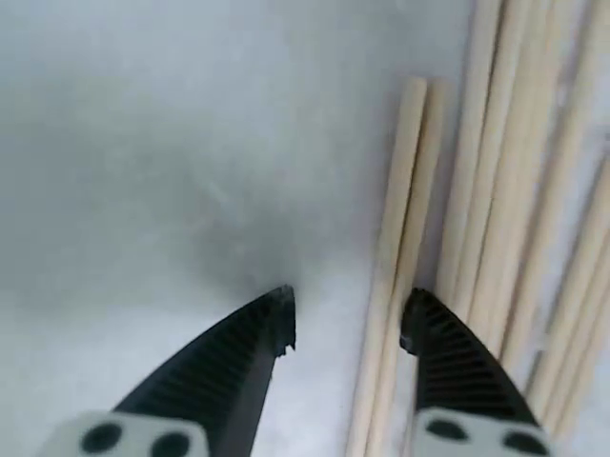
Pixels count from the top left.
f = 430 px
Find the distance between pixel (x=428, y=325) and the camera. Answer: 0.110 meters
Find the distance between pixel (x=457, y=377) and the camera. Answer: 0.092 meters
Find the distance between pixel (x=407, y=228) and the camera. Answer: 0.133 meters
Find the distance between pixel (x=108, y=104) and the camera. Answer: 0.114 meters
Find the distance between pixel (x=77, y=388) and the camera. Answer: 0.139 meters
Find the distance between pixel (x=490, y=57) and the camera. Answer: 0.120 meters
